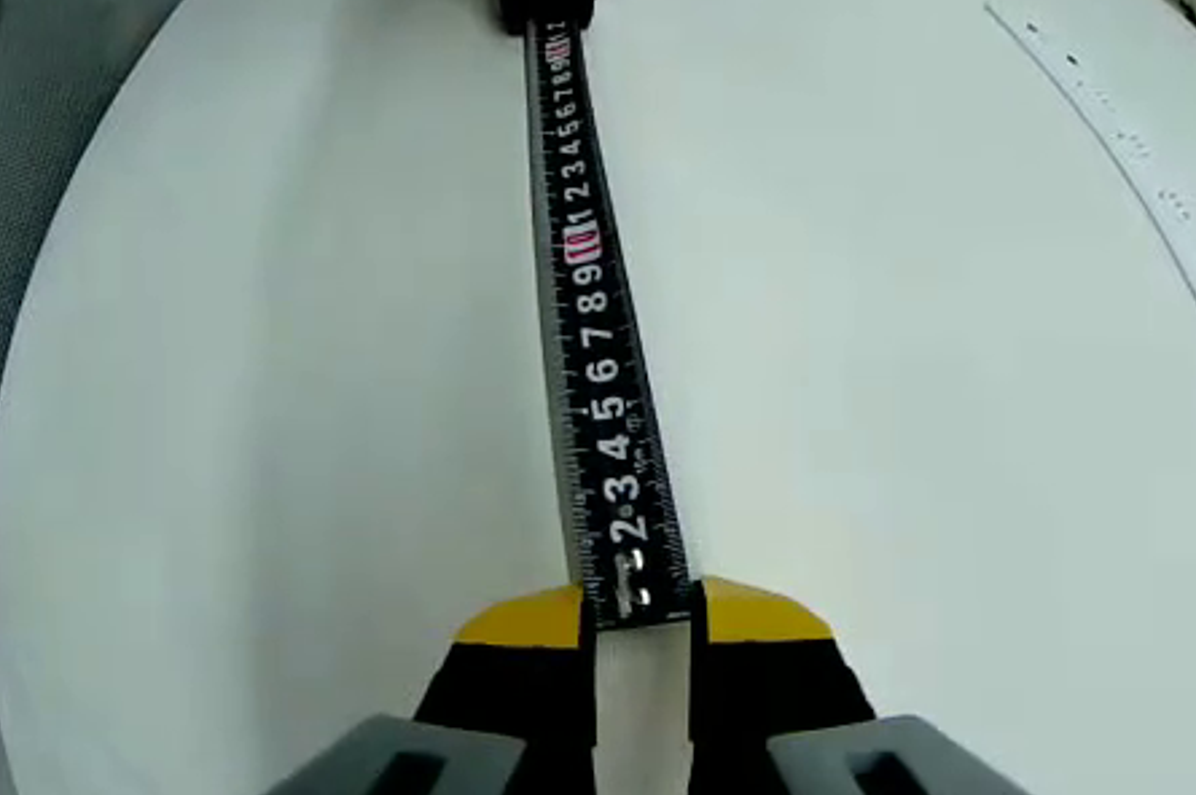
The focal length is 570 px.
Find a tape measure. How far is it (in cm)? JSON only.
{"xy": [611, 460], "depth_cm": 13.0}
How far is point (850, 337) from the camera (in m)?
0.164
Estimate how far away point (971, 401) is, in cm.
15.5
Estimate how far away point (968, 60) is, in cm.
24.5
